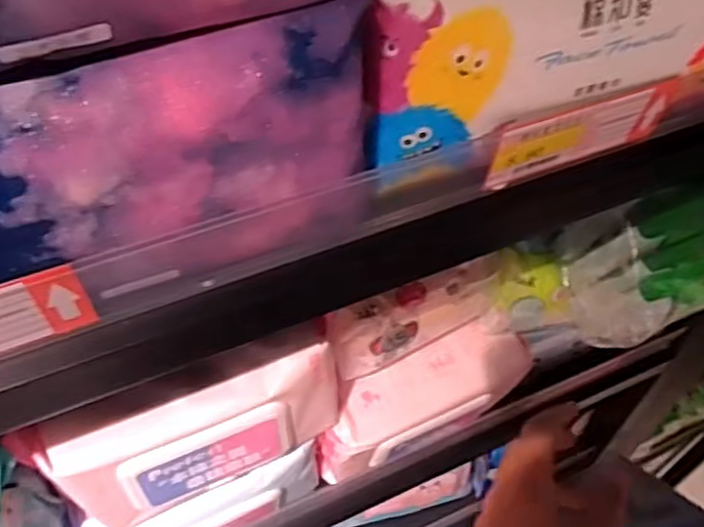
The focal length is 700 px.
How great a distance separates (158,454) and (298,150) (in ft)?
0.691

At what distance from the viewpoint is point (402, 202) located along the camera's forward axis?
0.999ft

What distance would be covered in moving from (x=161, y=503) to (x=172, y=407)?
0.256ft

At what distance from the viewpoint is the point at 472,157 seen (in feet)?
0.982

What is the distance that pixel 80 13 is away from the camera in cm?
18.1

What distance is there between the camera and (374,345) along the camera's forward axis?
0.444 metres

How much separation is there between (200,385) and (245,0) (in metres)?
0.238

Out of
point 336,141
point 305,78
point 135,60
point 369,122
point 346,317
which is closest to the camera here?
point 135,60

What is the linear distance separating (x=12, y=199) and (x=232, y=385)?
0.642 feet

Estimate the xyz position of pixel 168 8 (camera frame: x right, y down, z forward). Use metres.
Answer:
(-0.049, -0.069, 0.192)

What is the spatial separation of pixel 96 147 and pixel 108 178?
0.034 ft

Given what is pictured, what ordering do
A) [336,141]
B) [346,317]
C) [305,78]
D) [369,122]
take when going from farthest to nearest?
[346,317], [369,122], [336,141], [305,78]

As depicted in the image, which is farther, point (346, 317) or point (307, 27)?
point (346, 317)

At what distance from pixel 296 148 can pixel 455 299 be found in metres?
0.239

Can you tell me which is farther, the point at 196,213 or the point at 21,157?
the point at 196,213

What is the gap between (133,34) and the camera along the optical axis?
0.636 feet

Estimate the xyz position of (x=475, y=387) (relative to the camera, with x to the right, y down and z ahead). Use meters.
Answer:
(0.087, 0.088, 0.490)

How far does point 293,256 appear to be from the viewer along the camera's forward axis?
29.2cm

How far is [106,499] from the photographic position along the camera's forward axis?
38.3cm

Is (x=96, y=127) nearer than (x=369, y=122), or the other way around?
(x=96, y=127)

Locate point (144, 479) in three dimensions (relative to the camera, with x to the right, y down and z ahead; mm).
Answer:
(-112, 117, 378)

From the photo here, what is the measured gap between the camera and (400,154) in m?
0.288

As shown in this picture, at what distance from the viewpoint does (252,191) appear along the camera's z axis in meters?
0.246
